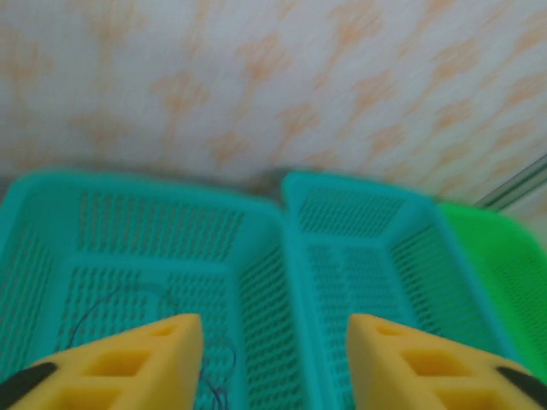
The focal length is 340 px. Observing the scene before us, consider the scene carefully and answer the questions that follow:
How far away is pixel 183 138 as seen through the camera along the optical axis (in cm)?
39.9

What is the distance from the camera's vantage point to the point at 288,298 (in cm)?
32.9

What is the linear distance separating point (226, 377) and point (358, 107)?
34.5 cm

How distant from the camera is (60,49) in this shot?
0.291 m

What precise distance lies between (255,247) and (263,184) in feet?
0.433

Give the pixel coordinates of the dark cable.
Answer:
[86,317]

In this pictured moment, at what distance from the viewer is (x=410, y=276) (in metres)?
0.511

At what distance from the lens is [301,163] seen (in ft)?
1.565

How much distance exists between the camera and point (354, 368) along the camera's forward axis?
0.089 m

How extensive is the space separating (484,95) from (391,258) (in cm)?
26.9

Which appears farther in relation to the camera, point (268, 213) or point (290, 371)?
point (268, 213)

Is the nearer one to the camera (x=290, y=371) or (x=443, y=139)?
(x=290, y=371)

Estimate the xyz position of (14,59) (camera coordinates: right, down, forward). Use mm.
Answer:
(-223, -128, 291)

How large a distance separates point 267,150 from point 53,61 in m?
0.247

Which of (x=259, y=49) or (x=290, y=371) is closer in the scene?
(x=290, y=371)

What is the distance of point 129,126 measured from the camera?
1.214ft

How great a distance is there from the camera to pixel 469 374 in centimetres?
6.2

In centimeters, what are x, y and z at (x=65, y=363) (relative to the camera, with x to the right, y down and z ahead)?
(-4.0, 3.1, 6.5)
